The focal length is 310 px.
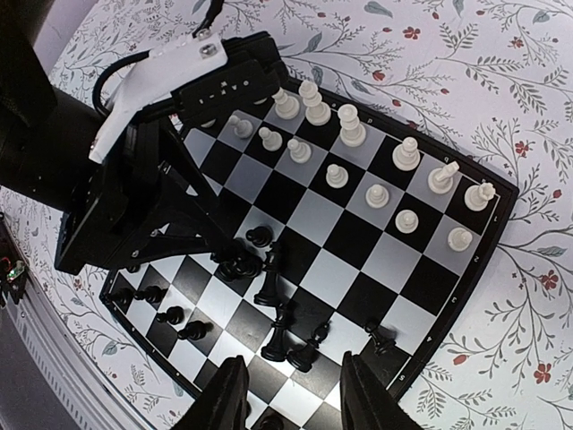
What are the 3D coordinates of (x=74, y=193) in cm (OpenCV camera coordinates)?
(-10.1, -0.9, 12.1)

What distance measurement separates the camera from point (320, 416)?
193 millimetres

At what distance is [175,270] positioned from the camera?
0.812 feet

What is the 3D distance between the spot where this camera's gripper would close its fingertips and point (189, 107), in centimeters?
11.1

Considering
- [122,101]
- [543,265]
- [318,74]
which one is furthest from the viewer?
[318,74]

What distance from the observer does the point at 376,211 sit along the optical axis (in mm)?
205

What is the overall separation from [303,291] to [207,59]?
0.531 feet

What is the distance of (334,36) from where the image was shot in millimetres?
256

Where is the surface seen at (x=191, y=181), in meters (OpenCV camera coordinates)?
(-0.066, -0.022, 0.200)

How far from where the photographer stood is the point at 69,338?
30.6 cm

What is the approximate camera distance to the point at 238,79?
119 mm

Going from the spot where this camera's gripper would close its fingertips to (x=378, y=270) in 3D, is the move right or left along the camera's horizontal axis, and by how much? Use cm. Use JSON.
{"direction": "right", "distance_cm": 6.0}

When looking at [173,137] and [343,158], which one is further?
[343,158]

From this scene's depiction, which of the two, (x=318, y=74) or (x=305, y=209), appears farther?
(x=318, y=74)

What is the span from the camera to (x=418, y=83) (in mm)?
226

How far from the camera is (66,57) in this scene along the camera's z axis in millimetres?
424

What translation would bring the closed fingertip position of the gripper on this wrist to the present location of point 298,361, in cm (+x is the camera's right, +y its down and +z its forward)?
(0.6, 4.7, 9.5)

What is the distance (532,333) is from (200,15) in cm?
47.3

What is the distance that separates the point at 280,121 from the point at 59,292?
0.361 metres

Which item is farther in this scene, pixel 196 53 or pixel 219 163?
pixel 219 163

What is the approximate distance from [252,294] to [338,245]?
74 mm

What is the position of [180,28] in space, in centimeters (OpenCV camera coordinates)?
(-13.7, -23.5, 32.4)

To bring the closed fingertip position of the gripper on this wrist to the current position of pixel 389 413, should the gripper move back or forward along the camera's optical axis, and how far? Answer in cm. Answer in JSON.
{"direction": "back", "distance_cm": 3.5}

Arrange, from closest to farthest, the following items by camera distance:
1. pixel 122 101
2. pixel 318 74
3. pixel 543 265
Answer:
pixel 122 101 → pixel 543 265 → pixel 318 74

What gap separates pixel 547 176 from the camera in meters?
0.182

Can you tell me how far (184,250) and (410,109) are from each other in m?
0.200

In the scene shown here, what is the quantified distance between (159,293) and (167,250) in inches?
3.87
